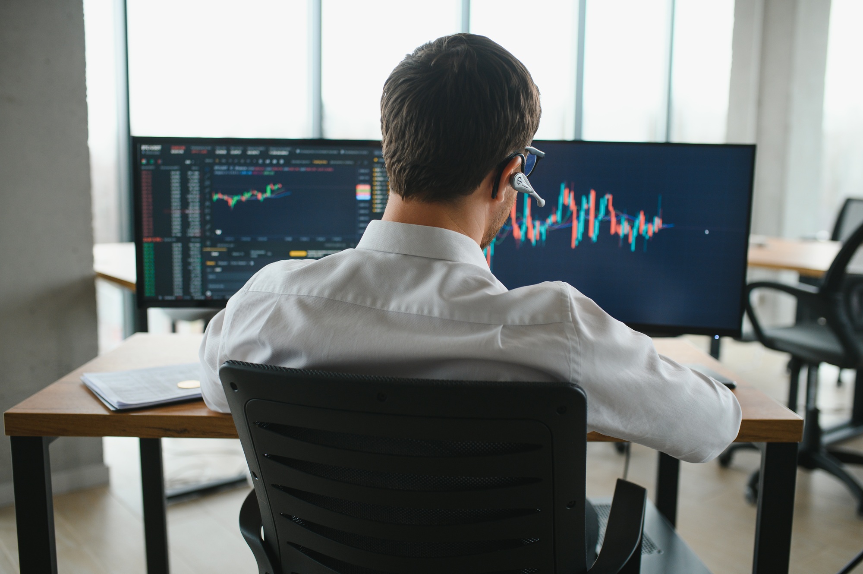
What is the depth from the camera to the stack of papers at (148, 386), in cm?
122.8
